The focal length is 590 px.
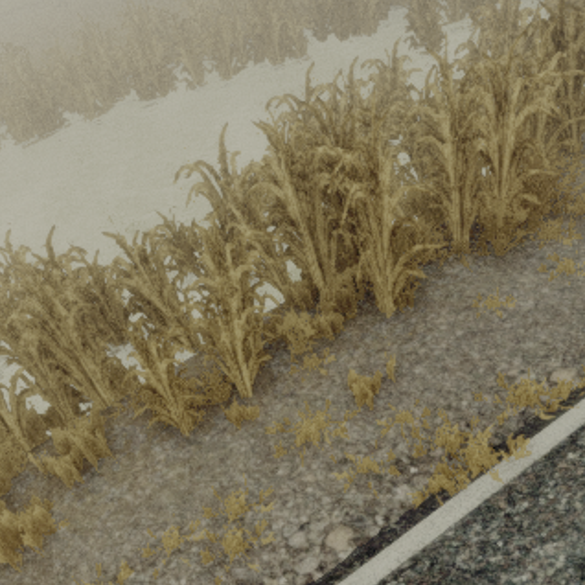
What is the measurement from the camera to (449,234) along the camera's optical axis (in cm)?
718

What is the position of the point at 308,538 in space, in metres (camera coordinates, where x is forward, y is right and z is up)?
(4.06, 0.11, -1.80)

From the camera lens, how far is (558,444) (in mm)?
4201

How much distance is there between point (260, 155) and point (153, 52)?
5956 mm

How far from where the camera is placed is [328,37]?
18.8 metres

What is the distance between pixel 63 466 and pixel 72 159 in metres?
12.9

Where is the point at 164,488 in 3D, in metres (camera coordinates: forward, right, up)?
(4.74, -1.09, -1.67)

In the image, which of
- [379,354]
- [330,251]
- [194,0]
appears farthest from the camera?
[194,0]

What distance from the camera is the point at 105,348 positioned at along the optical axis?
7.06m

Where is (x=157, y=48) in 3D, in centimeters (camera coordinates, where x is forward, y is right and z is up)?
(1696, -371, 636)

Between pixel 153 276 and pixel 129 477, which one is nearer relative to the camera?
pixel 129 477

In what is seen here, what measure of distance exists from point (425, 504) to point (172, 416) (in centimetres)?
231

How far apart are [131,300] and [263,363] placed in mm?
1912

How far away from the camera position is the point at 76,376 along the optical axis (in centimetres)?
582

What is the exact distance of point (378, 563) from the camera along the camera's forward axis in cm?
364

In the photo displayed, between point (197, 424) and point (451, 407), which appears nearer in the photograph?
point (451, 407)

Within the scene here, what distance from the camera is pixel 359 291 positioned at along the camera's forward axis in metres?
6.44

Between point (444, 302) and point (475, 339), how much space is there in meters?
0.68

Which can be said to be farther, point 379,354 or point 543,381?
point 379,354

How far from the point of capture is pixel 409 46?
49.5 ft

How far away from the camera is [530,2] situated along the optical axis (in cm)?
1668

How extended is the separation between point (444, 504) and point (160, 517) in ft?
7.23

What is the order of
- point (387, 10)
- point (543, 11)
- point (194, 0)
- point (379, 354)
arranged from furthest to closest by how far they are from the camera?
point (194, 0), point (387, 10), point (543, 11), point (379, 354)
